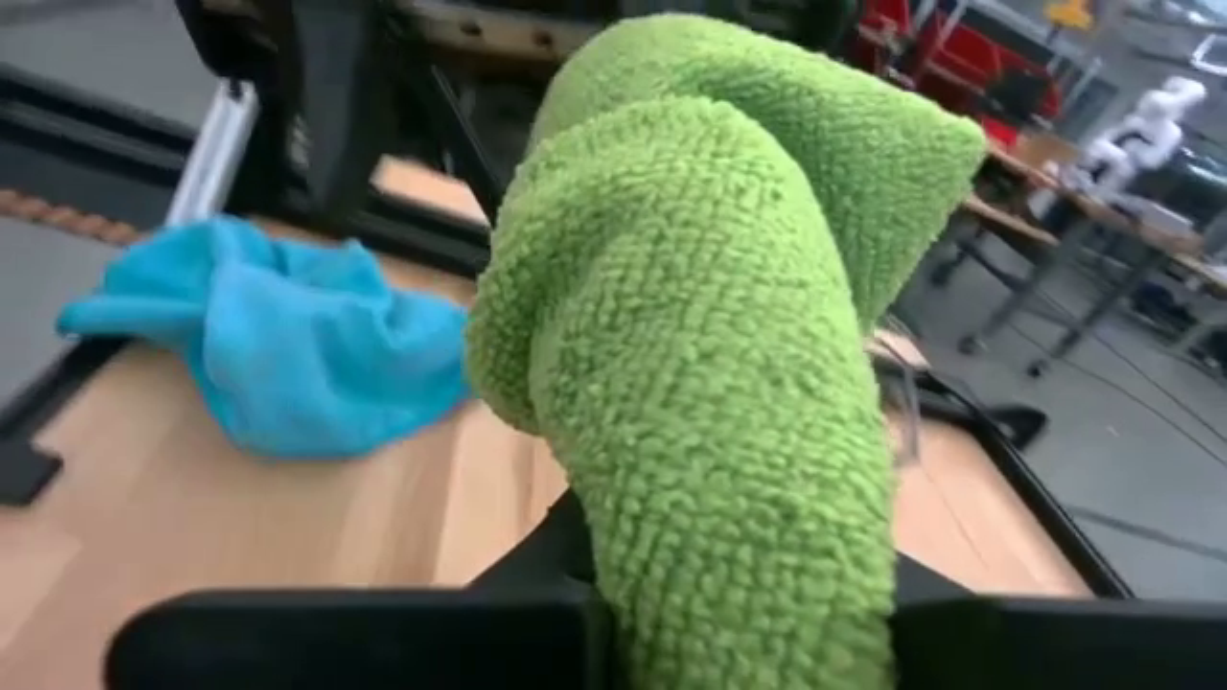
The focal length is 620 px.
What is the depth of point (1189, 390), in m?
4.017
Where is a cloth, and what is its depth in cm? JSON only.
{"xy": [321, 353], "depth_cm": 31.4}
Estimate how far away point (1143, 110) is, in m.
2.737
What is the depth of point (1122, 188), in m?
2.953
